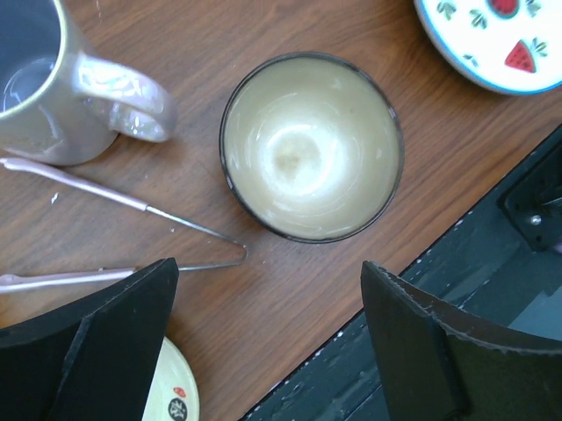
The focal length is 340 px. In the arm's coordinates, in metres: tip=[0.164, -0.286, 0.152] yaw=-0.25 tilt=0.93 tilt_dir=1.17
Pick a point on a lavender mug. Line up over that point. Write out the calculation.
Lavender mug: pixel (67, 100)
Going straight down, the gripper lands at: (241, 255)
Error right in the picture: about -0.095 m
Error up in the picture: about 0.082 m
Picture right, in the arm's axes = (cos(yaw), sin(yaw)) = (cos(-0.25), sin(-0.25)) = (0.969, -0.247)
Picture up, in the arm's axes = (-sin(yaw), cos(yaw)) = (0.247, 0.969)
Move = error right * picture right + error up * picture up = -0.095 * (0.969, -0.247) + 0.082 * (0.247, 0.969) = (-0.072, 0.103) m
New position = tip + move = (0.164, -0.286) + (-0.072, 0.103) = (0.092, -0.183) m
Length of the move = sqrt((-0.072)^2 + 0.103^2) = 0.126 m
Lined up before moving (within 0.02 m)? 0.126 >= 0.02, so no
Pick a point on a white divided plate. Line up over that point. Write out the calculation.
White divided plate: pixel (502, 43)
Going straight down, the gripper lands at: (241, 255)
Error right in the picture: about 0.238 m
Error up in the picture: about 0.196 m
Picture right, in the arm's axes = (cos(yaw), sin(yaw)) = (cos(-0.25), sin(-0.25)) = (0.969, -0.247)
Picture up, in the arm's axes = (-sin(yaw), cos(yaw)) = (0.247, 0.969)
Move = error right * picture right + error up * picture up = 0.238 * (0.969, -0.247) + 0.196 * (0.247, 0.969) = (0.279, 0.131) m
New position = tip + move = (0.164, -0.286) + (0.279, 0.131) = (0.443, -0.155) m
Length of the move = sqrt(0.279^2 + 0.131^2) = 0.308 m
Lined up before moving (within 0.02 m)? 0.308 >= 0.02, so no
